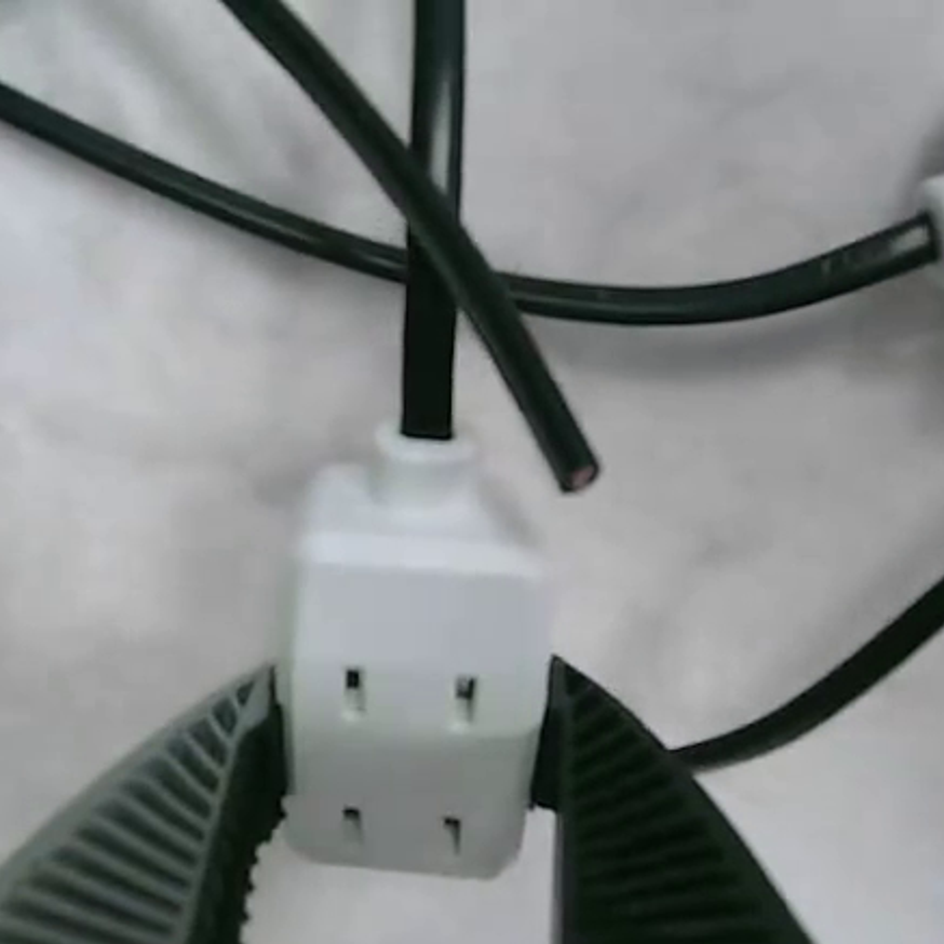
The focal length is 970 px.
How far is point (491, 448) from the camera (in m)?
0.131
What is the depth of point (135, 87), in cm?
12.3
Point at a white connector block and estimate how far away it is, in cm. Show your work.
Location: (417, 653)
Edge pixels: (390, 869), (443, 443)
Span in pixels = sqrt((443 - 390)**2 + (869 - 443)**2) = 429 px
Real span ~ 4.9 cm
Distance = focal length * real span / span in pixels = 970 * 4.9 / 429 = 11.1 cm
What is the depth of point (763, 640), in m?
0.134
